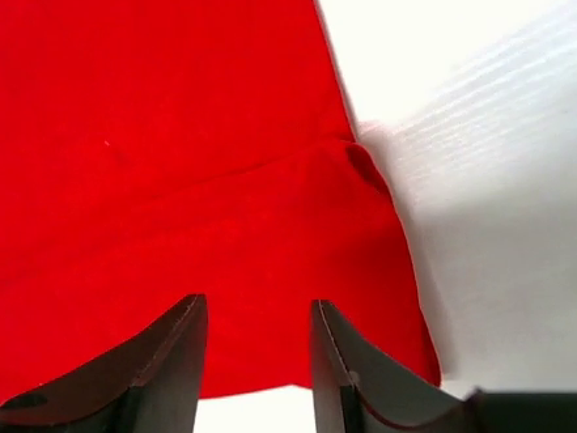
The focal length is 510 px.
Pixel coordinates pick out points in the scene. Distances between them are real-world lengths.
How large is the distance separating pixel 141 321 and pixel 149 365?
0.665ft

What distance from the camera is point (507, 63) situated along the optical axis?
168 mm

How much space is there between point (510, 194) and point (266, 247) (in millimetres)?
103

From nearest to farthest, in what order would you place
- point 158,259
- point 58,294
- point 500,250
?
point 500,250 → point 158,259 → point 58,294

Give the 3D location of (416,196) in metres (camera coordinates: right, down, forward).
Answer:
(0.049, -0.007, 0.197)

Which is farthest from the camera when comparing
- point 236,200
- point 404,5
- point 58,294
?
point 58,294

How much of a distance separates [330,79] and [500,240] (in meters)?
0.086

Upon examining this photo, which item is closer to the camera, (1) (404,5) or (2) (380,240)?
(1) (404,5)

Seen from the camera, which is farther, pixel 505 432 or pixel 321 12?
pixel 321 12

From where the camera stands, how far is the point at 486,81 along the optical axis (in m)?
0.172

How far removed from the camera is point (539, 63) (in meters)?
0.165

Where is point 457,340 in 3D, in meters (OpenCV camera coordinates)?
(0.072, 0.053, 0.216)

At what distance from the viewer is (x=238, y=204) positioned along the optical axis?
0.226m

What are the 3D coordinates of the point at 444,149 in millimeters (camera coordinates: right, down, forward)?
(55, -24, 186)

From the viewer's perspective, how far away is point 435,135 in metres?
0.185

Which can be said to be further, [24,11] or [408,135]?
[24,11]

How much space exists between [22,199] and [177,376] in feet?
0.700

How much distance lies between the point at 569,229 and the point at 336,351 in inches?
4.82

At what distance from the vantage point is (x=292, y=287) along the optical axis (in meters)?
0.235

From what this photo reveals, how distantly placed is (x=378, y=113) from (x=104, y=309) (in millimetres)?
195

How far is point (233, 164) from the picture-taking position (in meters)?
0.219

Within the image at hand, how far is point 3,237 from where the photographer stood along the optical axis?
0.977 feet

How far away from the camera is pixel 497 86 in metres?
0.172
